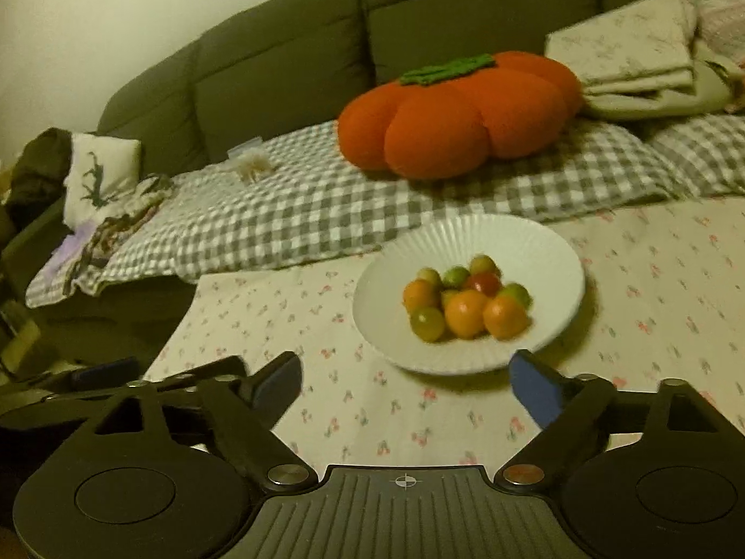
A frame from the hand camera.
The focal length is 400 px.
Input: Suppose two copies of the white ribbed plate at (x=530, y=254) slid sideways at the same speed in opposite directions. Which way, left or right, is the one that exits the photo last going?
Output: left
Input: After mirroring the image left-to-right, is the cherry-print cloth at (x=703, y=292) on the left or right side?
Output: left
